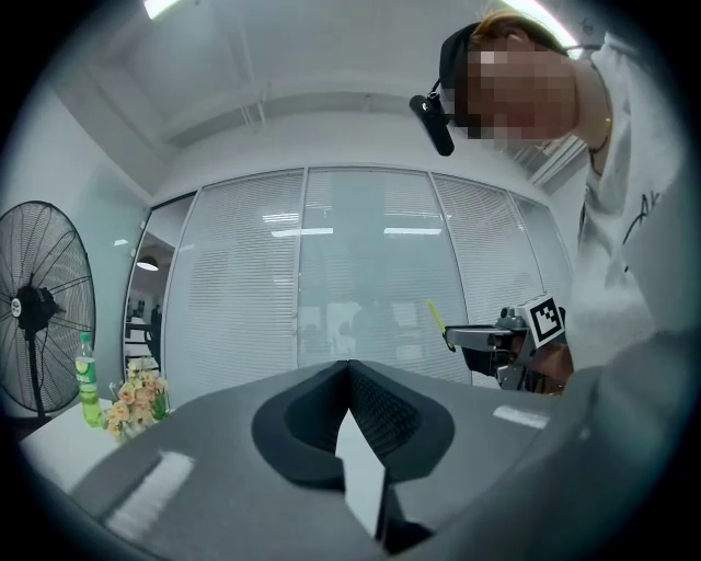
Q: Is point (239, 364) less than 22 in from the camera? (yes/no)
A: no
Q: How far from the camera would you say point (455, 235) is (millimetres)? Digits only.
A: 1175
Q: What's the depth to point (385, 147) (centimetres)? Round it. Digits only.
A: 142
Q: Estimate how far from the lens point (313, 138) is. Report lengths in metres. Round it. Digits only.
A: 1.41
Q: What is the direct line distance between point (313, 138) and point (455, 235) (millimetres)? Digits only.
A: 1695
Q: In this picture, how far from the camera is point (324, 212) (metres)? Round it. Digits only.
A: 1.15
